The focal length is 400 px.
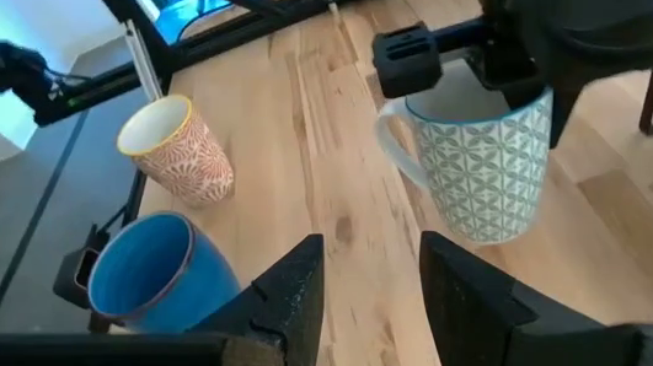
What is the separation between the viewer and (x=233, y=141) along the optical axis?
0.519m

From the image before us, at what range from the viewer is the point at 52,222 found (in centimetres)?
208.4

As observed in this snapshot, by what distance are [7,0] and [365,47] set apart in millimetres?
3594

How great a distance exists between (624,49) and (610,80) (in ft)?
0.944

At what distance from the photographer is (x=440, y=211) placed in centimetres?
28.4

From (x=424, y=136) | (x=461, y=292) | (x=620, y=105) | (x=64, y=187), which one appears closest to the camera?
(x=461, y=292)

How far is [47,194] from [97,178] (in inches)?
13.89

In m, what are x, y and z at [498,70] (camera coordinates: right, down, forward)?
(0.090, -0.059, 0.207)

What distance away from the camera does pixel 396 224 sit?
1.171 ft

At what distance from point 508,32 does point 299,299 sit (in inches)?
7.16

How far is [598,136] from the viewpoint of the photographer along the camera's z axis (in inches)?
13.44

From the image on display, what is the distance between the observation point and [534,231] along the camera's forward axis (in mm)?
309

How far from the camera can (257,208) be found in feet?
1.410

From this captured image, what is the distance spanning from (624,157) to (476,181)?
0.181 meters

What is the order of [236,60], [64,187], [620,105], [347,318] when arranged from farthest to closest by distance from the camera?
1. [64,187]
2. [236,60]
3. [620,105]
4. [347,318]

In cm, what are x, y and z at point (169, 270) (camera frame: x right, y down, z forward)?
(-13.5, 7.5, 34.3)

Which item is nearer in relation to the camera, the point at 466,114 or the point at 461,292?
the point at 461,292

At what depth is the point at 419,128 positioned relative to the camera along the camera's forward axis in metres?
0.228

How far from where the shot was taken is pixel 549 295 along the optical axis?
0.277 metres

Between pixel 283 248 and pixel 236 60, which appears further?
pixel 236 60

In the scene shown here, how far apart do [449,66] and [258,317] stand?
20.7 centimetres

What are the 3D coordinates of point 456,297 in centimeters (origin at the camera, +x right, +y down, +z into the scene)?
(2.6, 2.3, 7.8)

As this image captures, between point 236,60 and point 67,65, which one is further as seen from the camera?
point 67,65
